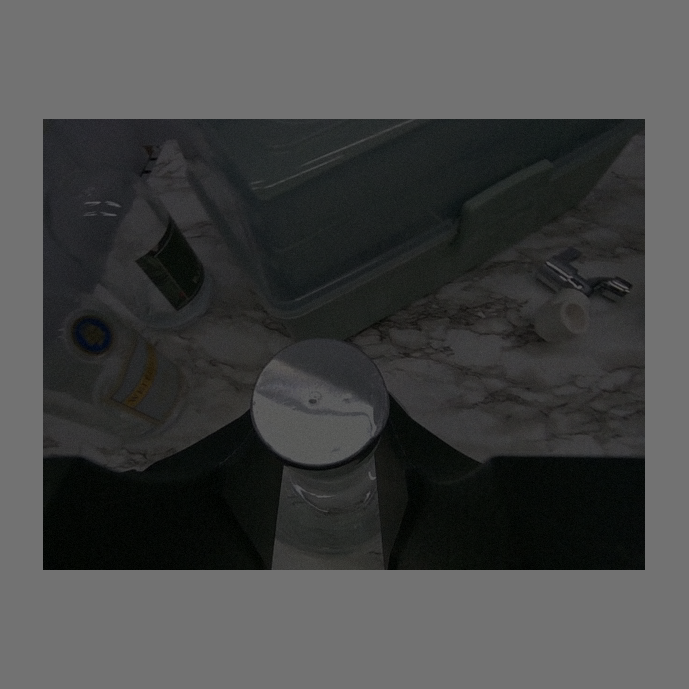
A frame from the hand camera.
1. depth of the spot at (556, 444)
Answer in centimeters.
32.9
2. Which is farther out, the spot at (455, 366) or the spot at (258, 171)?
spot at (455, 366)
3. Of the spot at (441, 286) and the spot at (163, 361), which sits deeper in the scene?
spot at (441, 286)
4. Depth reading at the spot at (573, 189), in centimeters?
39.1
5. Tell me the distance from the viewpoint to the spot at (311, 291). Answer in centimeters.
27.8
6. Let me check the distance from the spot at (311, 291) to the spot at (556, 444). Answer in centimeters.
25.7
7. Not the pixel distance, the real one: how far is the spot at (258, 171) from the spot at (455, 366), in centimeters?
25.8
